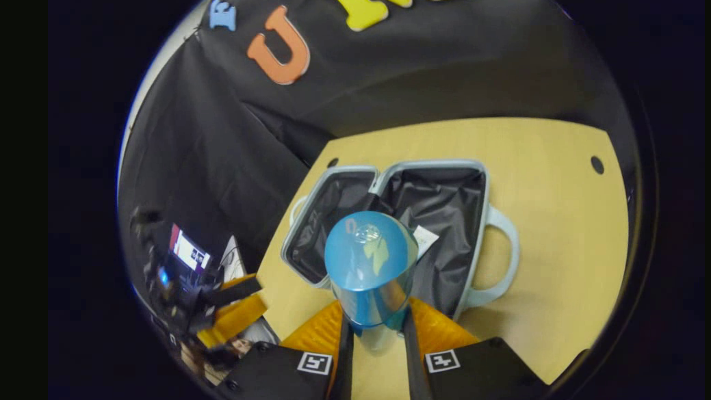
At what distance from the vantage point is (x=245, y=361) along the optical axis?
5.5cm

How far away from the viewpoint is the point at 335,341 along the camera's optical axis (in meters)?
0.083

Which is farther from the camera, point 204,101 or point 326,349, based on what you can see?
point 204,101

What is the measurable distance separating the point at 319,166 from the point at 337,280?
0.687 m

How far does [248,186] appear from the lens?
878 millimetres

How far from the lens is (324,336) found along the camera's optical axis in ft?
0.286

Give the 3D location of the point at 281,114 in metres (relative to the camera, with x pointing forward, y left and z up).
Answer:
(0.671, 0.248, 0.324)

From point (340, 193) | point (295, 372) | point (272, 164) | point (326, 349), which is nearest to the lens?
point (295, 372)

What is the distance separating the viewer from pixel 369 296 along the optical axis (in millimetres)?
70

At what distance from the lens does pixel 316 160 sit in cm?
76.6

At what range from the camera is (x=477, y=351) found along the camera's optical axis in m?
0.058

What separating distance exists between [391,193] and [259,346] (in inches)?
15.52

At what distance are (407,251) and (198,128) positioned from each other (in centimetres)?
91.0

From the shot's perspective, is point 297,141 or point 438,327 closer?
point 438,327

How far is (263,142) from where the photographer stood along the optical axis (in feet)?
2.421

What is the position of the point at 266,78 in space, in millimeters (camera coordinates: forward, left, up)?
(566, 284, 431)

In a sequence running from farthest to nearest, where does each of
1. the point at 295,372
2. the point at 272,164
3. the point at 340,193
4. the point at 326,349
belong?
the point at 272,164 → the point at 340,193 → the point at 326,349 → the point at 295,372

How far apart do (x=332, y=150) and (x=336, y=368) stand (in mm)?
731

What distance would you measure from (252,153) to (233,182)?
0.195 metres

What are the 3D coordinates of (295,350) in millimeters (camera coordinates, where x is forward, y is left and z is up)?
(69, 26, -69)

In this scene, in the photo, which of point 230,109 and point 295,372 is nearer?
point 295,372

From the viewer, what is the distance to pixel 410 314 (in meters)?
0.105

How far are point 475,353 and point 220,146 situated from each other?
92.8 cm
